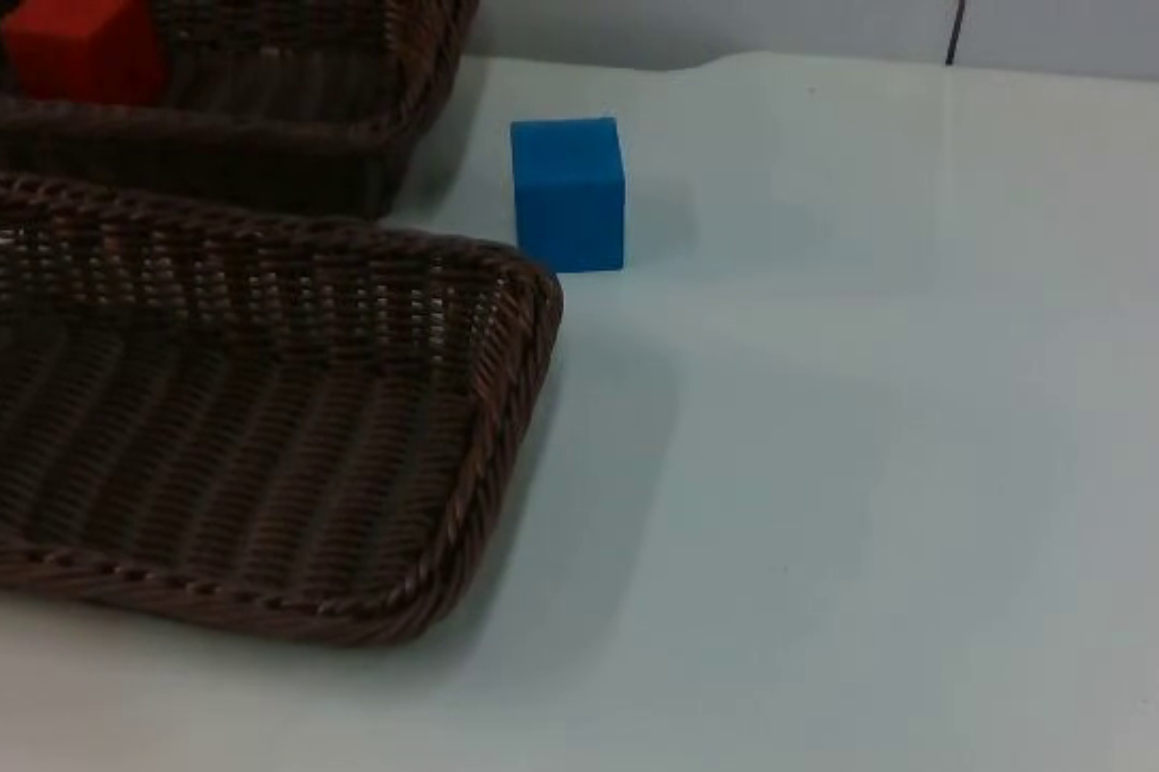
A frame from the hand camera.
object width the blue cube ... 5cm.
